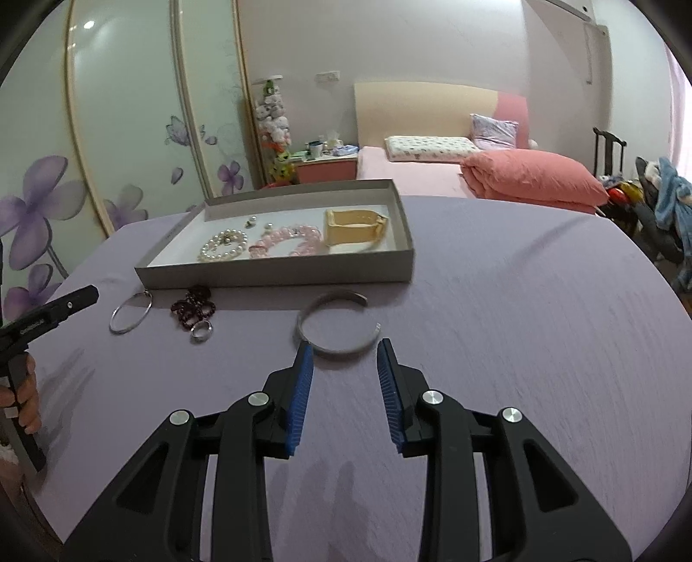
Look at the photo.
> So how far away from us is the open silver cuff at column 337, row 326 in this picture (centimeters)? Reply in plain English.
Seen from the camera, the open silver cuff at column 337, row 326 lies at a depth of 20.6 centimeters.
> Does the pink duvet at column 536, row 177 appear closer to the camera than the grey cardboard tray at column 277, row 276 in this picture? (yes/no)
no
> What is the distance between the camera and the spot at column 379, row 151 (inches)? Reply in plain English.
The camera sees the spot at column 379, row 151 at a depth of 70.9 inches.
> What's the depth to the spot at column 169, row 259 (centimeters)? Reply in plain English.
The camera sees the spot at column 169, row 259 at a depth of 31.2 centimeters.
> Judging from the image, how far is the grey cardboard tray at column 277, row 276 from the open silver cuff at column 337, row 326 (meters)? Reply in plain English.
Measured in 3D, the distance from the grey cardboard tray at column 277, row 276 to the open silver cuff at column 337, row 326 is 0.078 meters.
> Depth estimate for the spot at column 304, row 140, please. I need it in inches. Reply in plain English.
In camera coordinates, the spot at column 304, row 140 has a depth of 78.5 inches.
